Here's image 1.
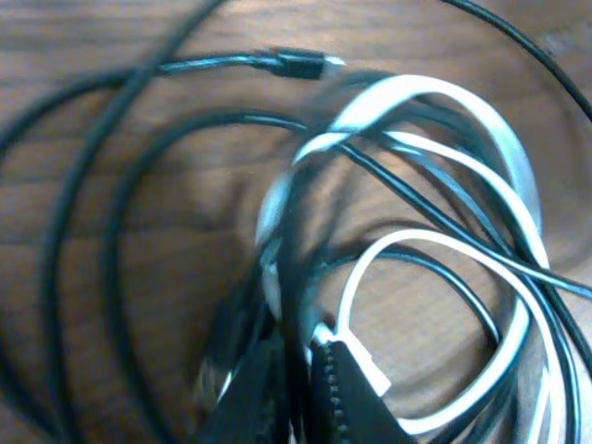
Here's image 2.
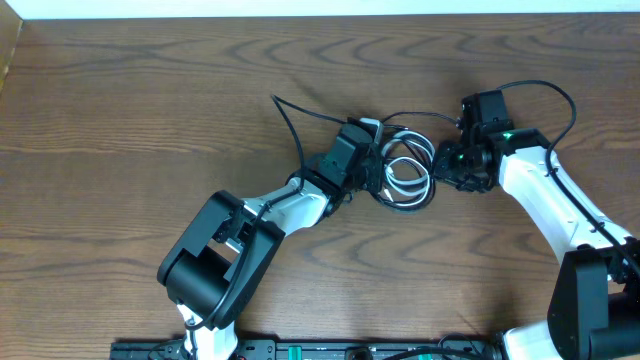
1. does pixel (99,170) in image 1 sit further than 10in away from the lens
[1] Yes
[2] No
2
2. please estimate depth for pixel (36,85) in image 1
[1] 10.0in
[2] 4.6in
2
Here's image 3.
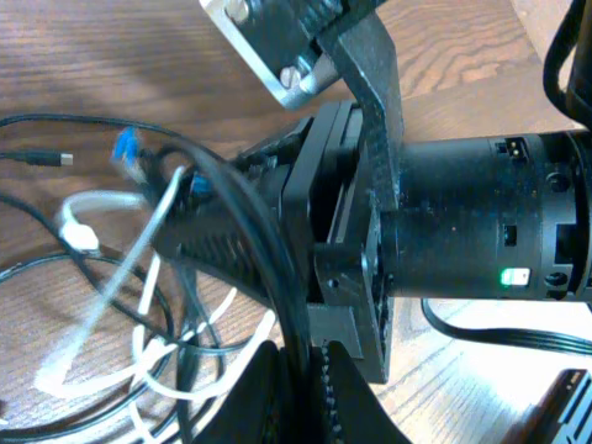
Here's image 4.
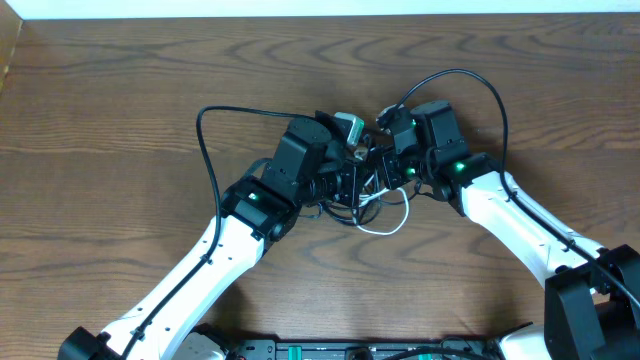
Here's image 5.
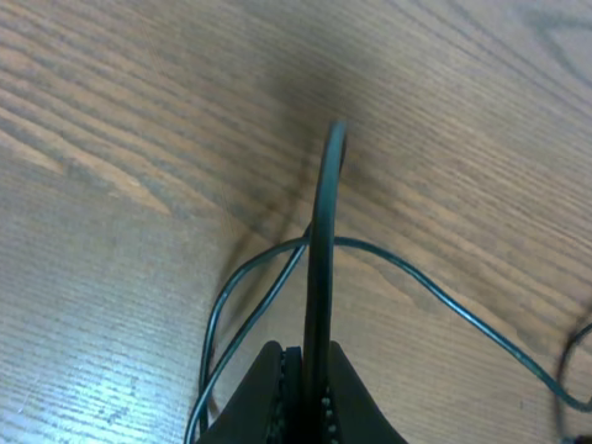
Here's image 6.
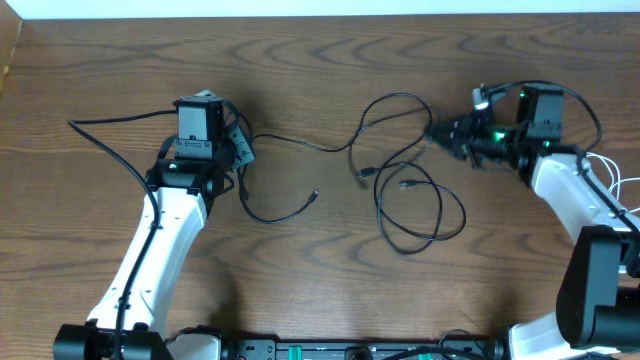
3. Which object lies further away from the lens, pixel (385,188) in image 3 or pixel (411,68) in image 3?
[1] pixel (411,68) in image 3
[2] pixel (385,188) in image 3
1
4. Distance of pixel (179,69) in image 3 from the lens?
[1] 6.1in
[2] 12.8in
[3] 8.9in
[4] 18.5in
2
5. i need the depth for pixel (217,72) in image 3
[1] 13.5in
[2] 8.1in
1
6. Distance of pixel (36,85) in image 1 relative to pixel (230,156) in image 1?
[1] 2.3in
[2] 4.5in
1
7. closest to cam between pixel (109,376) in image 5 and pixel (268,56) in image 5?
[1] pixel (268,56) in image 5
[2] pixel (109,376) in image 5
2
